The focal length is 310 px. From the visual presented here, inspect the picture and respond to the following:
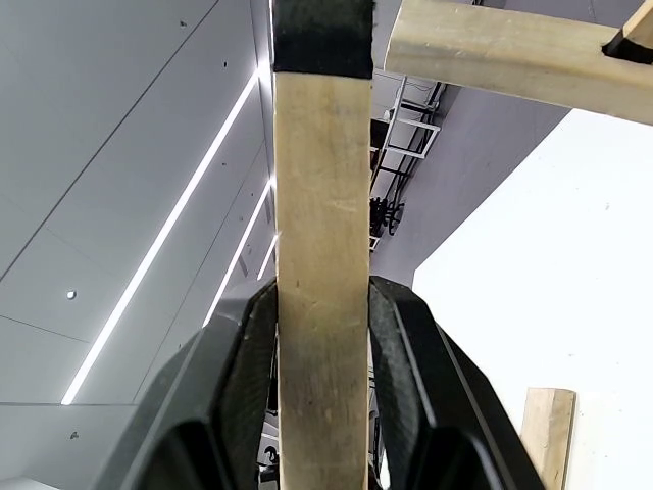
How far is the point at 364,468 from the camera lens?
96 millimetres

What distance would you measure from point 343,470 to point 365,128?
0.336 feet

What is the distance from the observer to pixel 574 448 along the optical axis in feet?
0.783

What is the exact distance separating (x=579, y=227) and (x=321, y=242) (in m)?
0.337

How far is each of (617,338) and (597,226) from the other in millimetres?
110

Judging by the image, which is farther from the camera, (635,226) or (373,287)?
(635,226)

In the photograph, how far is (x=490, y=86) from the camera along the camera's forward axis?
0.141 meters

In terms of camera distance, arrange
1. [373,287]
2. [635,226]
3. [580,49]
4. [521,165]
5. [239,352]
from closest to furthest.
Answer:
[239,352] < [373,287] < [580,49] < [635,226] < [521,165]

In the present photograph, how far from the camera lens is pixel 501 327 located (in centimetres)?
38.7

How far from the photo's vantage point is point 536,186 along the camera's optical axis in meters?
0.404

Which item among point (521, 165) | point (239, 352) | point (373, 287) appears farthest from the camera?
point (521, 165)

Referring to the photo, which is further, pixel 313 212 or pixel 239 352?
pixel 313 212

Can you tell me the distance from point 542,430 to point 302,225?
290mm

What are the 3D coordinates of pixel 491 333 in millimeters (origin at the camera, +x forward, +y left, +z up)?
(406, -217, -92)

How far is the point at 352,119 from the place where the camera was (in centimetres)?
8.9

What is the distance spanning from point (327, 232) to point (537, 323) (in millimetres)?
333

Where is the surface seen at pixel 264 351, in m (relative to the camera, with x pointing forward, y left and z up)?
(0.080, 0.016, -0.023)

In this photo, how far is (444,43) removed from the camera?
13.6 cm

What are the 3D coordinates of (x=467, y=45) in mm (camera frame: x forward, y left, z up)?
(134, -62, 94)

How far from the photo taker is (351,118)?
89 mm

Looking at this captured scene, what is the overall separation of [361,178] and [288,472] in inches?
3.66

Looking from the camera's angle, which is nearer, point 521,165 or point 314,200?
point 314,200

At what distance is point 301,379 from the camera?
0.092 metres
